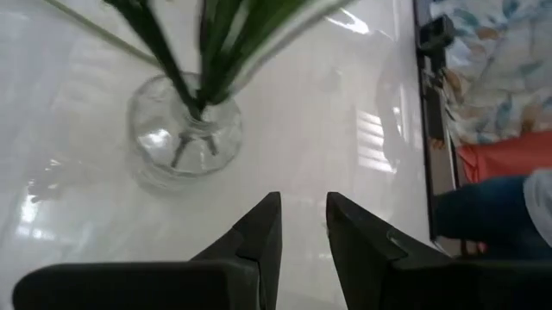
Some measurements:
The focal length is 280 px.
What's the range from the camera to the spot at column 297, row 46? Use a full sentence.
Relative to the camera, the spot at column 297, row 46 sits at a depth of 33.2cm.
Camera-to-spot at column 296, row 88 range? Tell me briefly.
The depth of the spot at column 296, row 88 is 31.5cm.
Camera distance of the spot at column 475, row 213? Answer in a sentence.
The distance from the camera to the spot at column 475, row 213 comes out to 70.1cm.
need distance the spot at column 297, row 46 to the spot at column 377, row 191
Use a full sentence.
A string stretched from the spot at column 297, row 46 to the spot at column 377, row 191 would measure 20.2cm.
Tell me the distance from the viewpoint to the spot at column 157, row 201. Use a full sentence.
Along the camera's viewing axis, the spot at column 157, row 201 is 21.4cm out.
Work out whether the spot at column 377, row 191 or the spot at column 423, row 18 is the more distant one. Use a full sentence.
Between the spot at column 423, row 18 and the spot at column 377, row 191, the one that lies farther from the camera is the spot at column 423, row 18.
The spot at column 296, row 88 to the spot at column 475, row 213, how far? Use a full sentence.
Between the spot at column 296, row 88 and the spot at column 475, row 213, the distance is 65.4cm.
